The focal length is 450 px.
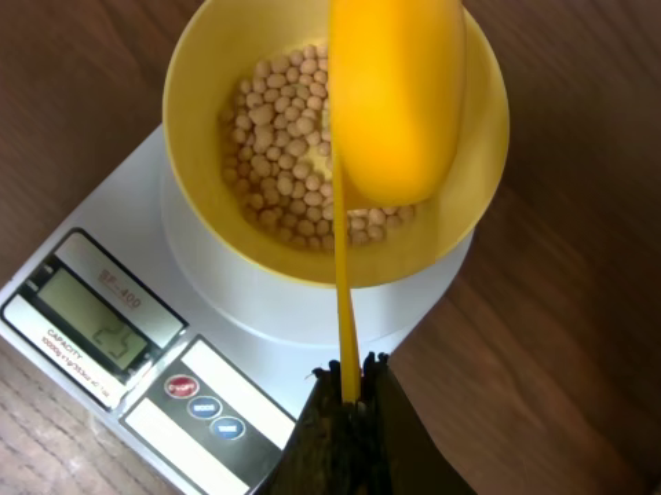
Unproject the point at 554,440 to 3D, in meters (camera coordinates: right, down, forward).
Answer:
(0.124, 0.107, 0.242)

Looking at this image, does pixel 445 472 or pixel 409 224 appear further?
pixel 409 224

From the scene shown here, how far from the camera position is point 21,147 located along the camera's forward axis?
0.221 m

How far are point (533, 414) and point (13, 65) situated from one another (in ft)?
1.063

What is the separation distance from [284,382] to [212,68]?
137mm

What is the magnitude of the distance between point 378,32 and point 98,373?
0.190 meters

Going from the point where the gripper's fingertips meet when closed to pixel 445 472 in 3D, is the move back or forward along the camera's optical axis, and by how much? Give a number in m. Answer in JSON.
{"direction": "back", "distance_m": 0.038}

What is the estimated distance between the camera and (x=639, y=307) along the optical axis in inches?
9.82

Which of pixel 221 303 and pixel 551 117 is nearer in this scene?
pixel 221 303

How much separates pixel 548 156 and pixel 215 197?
18.7 cm

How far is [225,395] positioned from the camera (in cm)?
20.7

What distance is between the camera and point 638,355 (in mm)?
248

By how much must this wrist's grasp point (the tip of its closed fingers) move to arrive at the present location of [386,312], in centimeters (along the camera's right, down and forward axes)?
(2.2, -0.5, 10.3)

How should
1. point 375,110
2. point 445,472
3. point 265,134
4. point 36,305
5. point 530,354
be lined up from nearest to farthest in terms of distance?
1. point 445,472
2. point 375,110
3. point 265,134
4. point 36,305
5. point 530,354

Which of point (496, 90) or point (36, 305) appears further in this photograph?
point (36, 305)

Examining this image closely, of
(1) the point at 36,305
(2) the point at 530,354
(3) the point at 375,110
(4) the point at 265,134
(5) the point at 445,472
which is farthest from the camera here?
(2) the point at 530,354

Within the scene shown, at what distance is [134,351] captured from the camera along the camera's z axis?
0.672 feet

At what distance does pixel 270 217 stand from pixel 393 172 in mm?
82

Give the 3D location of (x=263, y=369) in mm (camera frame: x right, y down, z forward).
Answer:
(-30, 56, 206)

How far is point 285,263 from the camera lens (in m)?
0.157

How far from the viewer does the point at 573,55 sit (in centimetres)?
25.1

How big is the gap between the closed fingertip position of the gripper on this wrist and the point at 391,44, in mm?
80

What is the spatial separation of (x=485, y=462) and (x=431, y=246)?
0.486 feet

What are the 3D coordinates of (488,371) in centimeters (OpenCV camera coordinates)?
(8.6, 6.8, 23.9)

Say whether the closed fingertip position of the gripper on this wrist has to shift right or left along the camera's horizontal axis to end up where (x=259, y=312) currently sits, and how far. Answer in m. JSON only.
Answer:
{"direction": "left", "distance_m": 0.033}

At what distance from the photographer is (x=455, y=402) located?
0.778 ft

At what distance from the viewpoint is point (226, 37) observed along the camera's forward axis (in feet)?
0.532
